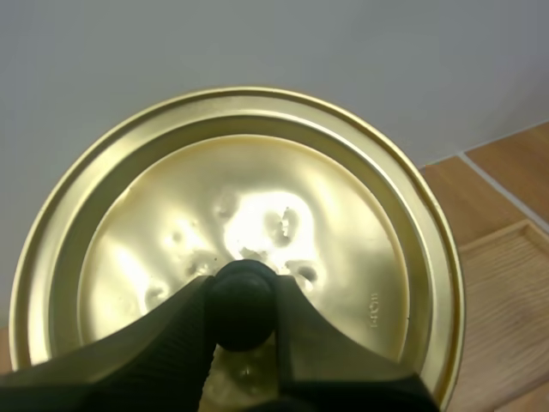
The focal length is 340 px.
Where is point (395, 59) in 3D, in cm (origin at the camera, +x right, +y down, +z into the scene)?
(12.0, -15.3, 34.9)

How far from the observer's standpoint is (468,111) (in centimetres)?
47.1

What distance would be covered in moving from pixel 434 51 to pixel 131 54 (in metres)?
0.306

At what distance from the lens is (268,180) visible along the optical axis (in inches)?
6.58

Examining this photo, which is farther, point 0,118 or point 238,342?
point 0,118

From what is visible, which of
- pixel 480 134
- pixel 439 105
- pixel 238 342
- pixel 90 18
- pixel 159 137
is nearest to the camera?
pixel 238 342

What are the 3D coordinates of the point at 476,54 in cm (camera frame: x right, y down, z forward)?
(23.1, -17.7, 38.9)

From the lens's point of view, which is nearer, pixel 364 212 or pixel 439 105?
pixel 364 212

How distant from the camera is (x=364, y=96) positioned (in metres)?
0.371

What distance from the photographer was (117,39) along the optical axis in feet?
0.770

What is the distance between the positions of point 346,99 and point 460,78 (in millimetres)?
163

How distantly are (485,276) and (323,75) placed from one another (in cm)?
30.6

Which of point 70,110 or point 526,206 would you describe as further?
point 526,206

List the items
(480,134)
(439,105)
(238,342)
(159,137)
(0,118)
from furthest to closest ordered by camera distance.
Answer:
1. (480,134)
2. (439,105)
3. (0,118)
4. (159,137)
5. (238,342)

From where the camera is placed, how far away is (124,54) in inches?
9.61

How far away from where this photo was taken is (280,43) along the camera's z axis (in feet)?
0.936

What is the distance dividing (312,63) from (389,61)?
9.2 cm

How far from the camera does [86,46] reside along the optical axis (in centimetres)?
23.1

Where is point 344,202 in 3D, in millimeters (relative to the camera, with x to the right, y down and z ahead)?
(32, -1, 167)

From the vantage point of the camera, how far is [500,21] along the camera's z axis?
0.362 metres

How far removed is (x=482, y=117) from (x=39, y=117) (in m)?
0.550

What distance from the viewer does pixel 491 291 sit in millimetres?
388

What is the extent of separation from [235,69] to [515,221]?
427 mm
